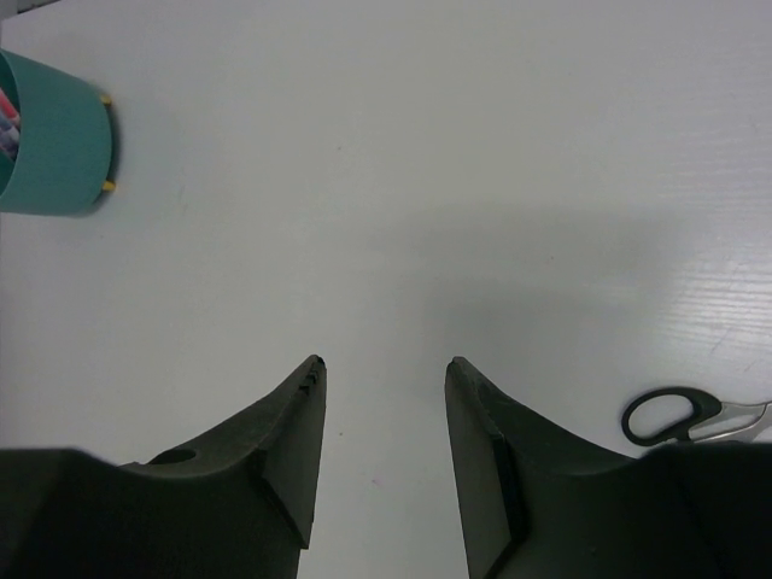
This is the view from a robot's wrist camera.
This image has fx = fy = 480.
### In this image, how far are the gripper's fingertips from the round teal plastic desk organiser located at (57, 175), in m? Format: JSON
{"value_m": 0.440}

### How far must the end effector move forward until its tips are level with the black scissors, in m? Format: JSON
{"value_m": 0.039}

### what's the side-to-side gap from the fingers to the black scissors
[m] Format: JSON Positive means right.
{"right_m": 0.174}

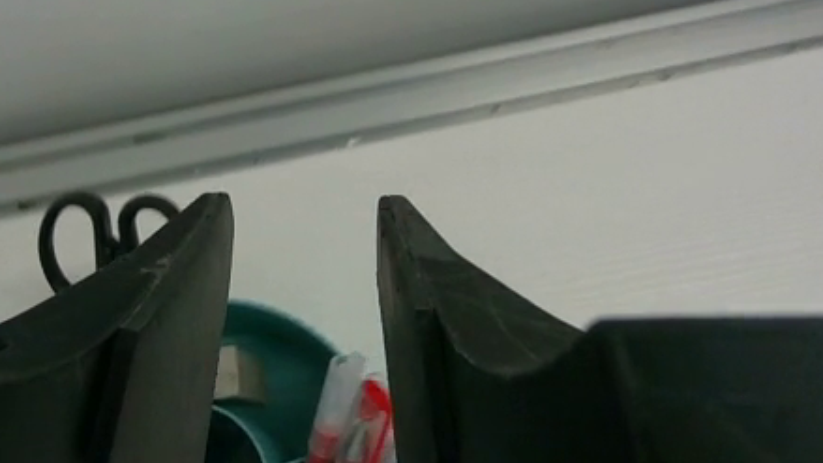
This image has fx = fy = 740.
### In this image, how far are the gripper's fingertips from the black scissors, in m? Format: JSON
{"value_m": 0.154}

